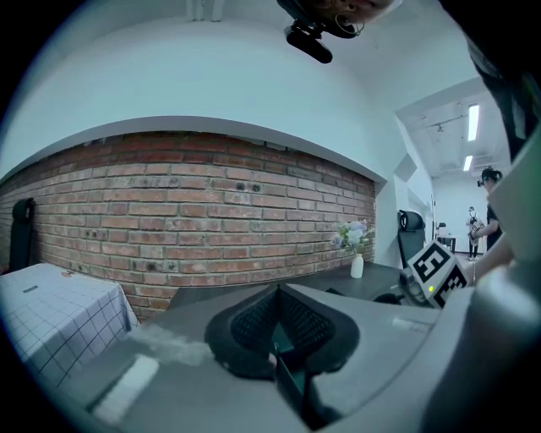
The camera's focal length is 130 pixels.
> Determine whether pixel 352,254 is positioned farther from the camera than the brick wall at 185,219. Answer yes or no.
yes
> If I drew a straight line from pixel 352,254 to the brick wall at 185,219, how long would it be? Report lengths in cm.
around 100.0 cm
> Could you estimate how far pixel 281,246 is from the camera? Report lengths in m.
around 0.600 m
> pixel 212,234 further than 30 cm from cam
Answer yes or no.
yes
